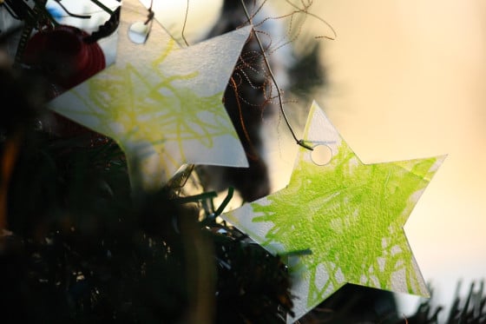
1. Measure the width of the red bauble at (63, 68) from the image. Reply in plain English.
The red bauble at (63, 68): about 1.2 inches.
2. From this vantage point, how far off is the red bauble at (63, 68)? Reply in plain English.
Depth: 8.3 inches.
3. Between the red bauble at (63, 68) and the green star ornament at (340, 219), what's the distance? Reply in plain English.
approx 3.7 inches
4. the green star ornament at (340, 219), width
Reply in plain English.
It measures about 2.2 inches.
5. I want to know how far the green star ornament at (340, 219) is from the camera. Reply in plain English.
It's 9.6 inches away.
